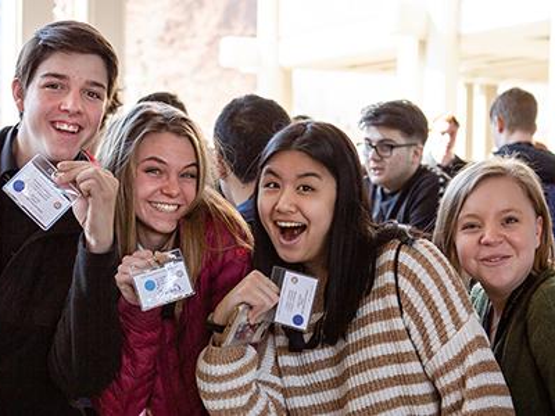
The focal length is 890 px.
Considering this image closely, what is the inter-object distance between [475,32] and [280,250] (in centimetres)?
1018

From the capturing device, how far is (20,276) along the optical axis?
6.76 ft

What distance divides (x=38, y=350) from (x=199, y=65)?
8.82 m

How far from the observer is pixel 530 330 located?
2167 millimetres

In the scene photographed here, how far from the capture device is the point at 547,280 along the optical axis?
227 centimetres

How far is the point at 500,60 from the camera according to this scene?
14597 mm

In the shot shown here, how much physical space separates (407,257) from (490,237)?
1.13 ft

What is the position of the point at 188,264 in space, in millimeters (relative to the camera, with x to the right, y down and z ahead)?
(-216, 136, 2145)

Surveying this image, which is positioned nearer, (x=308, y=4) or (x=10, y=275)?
(x=10, y=275)

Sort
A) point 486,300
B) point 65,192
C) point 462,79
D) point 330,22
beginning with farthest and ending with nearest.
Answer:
point 462,79, point 330,22, point 486,300, point 65,192

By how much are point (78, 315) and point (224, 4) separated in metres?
9.55

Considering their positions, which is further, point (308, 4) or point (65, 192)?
point (308, 4)

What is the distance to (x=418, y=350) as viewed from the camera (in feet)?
6.78

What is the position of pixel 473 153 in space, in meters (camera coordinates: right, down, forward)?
(3.98, -1.12, 18.46)

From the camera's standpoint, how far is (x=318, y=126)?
2192 millimetres

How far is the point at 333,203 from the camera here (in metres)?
2.16

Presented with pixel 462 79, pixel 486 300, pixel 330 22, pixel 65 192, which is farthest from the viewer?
pixel 462 79

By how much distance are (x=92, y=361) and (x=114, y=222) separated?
1.13 ft

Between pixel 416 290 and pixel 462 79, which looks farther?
pixel 462 79

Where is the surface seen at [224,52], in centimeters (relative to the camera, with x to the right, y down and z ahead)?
(-72, -210, 1197)

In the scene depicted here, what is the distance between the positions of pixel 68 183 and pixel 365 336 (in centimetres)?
77

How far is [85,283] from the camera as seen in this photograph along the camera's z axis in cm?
197

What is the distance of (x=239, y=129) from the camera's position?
10.6 feet
